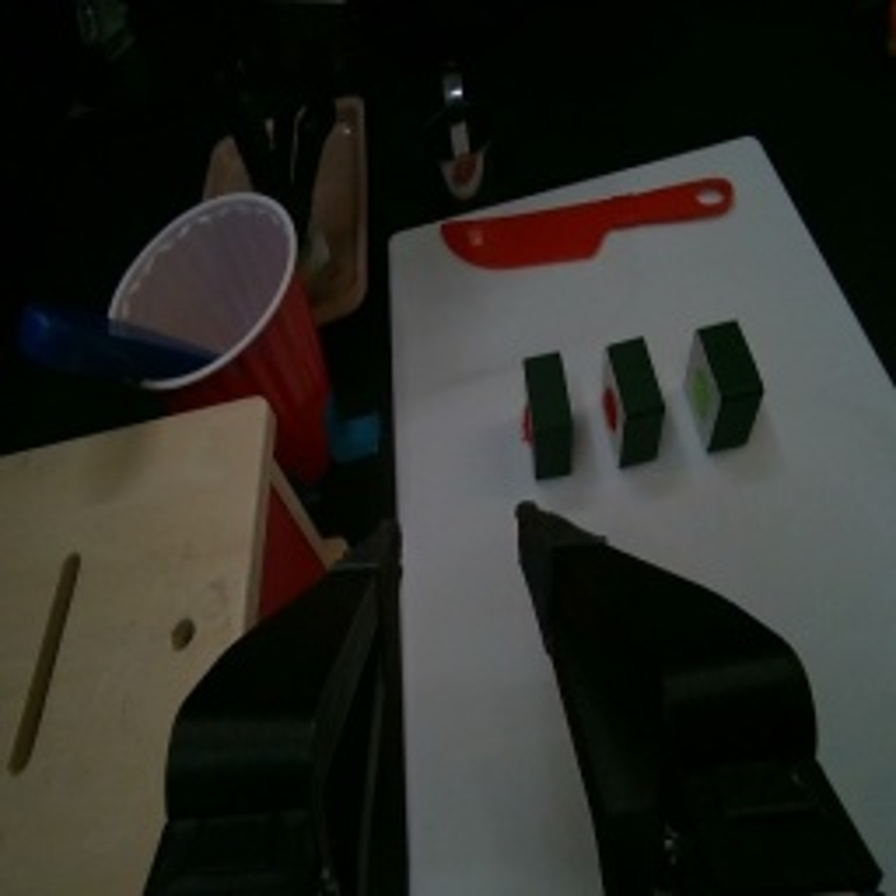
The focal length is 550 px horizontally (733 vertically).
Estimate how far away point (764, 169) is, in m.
0.372
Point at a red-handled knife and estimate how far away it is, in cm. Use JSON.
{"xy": [579, 232], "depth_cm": 37.7}
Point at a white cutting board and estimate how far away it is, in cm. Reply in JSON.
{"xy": [488, 316], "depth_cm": 36.1}
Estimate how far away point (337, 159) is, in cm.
46.8
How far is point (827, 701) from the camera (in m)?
0.236
